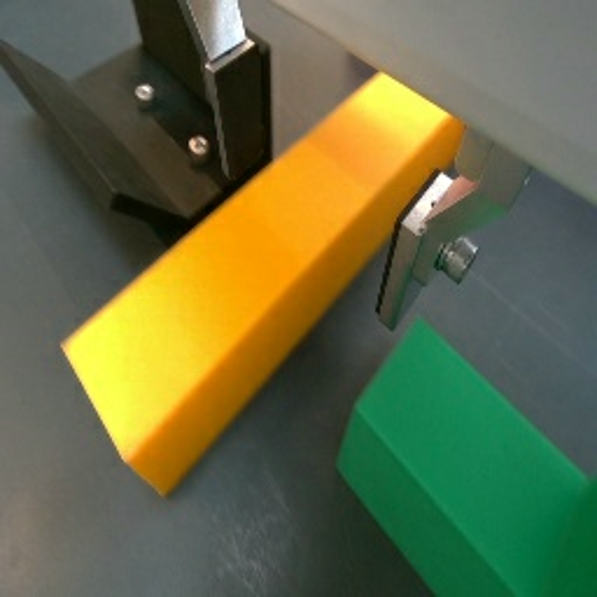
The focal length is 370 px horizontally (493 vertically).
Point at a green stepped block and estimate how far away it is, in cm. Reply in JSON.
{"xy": [476, 500], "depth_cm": 8.5}
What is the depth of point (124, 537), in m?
0.122
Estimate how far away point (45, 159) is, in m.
0.199
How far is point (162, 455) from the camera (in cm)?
11.0
